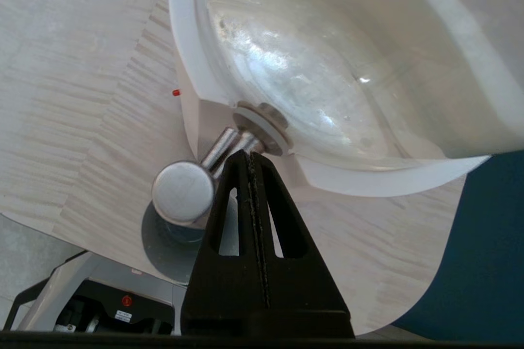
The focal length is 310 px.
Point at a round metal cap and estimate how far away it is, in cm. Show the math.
Pixel: (184, 187)
Edges: (175, 223), (190, 161)
Size in the image = √((190 − 175)² + (223 − 161)²) = 64 px
Actual size ≈ 2.2 cm
Depth = focal length × actual size / size in the image = 310 × 2.2 / 64 = 10.7 cm
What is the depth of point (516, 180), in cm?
71.8
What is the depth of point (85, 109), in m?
0.376
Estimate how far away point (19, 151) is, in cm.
36.4
